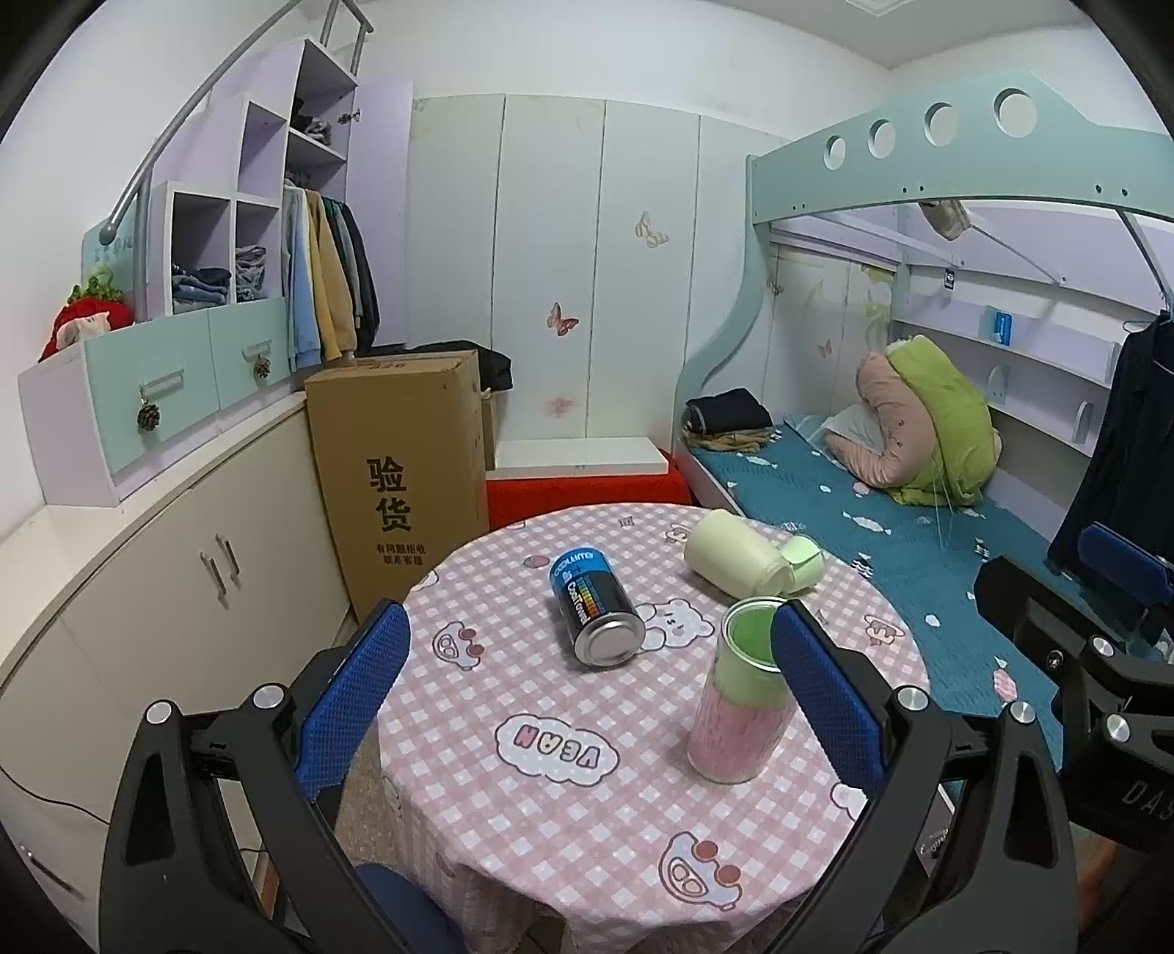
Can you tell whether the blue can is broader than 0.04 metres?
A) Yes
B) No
A
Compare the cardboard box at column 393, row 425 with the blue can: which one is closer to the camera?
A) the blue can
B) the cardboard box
A
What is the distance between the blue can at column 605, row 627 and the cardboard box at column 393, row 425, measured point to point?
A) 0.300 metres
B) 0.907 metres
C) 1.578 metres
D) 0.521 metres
B
